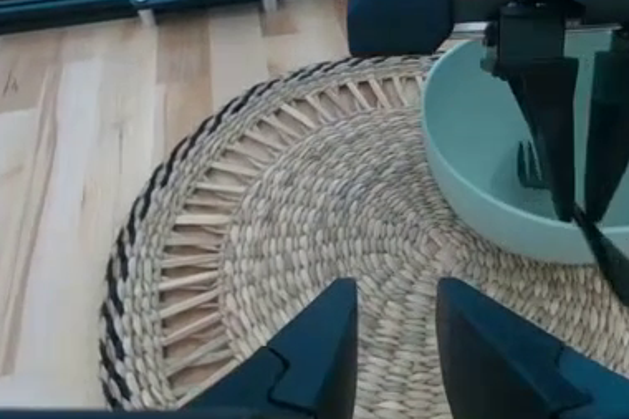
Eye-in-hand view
Input: Robot, how far forward along the gripper's pointing direction is the teal bowl located at (482, 158) from your fingertips?
Output: 0.22 m
Input: Relative to the hand, does the teal bowl located at (482, 158) fall on the left or right?
Output: Right
